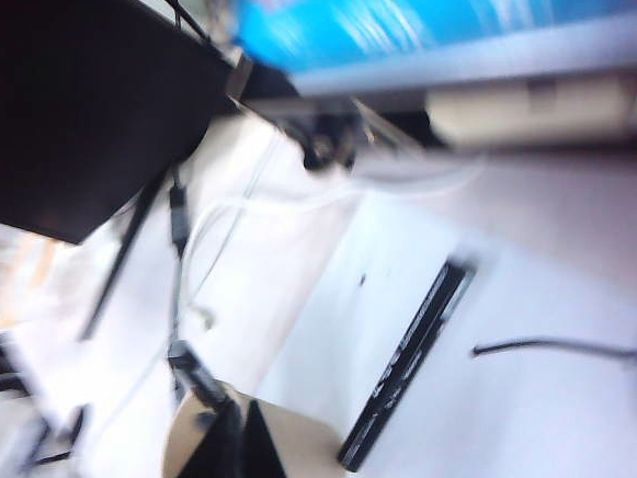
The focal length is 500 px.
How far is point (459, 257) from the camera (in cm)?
30.6
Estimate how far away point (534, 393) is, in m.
0.250
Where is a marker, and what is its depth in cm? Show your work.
Location: (407, 363)
Edges: (393, 357), (416, 370)
Size in pixels = √((416 − 393)² + (370 − 357)²) = 26 px
True size ≈ 1.5 cm
Distance = focal length × true size / size in pixels = 500 × 1.5 / 26 = 28.8 cm
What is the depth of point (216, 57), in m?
0.451
